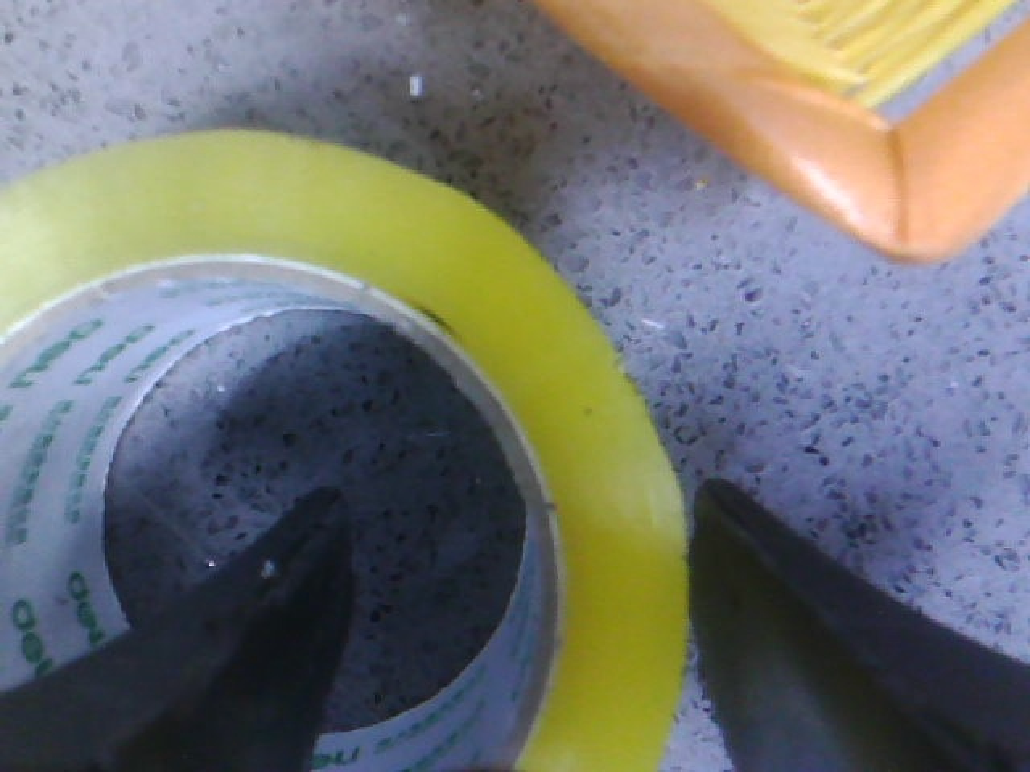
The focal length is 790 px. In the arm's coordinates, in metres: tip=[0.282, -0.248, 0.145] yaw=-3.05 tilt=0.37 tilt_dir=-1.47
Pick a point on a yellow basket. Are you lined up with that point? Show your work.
Yellow basket: pixel (774, 79)
Going straight down, the gripper lands at: (513, 579)
Offset right in the image: about 0.024 m
Offset up in the image: about 0.060 m
Image right, in the arm's axes = (cos(yaw), sin(yaw)) = (cos(-3.05), sin(-3.05)) = (-0.996, -0.091)
Image up, in the arm's axes = (-sin(yaw), cos(yaw)) = (0.091, -0.996)
Move = offset right * image right + offset up * image up = 0.024 * (-0.996, -0.091) + 0.060 * (0.091, -0.996) = (-0.018, -0.062) m
Goal = tip + move = (0.282, -0.248) + (-0.018, -0.062) = (0.264, -0.310) m
Length of the move = sqrt((-0.018)^2 + (-0.062)^2) = 0.065 m
Lined up (within 0.02 m)? 0.065 >= 0.02, so no
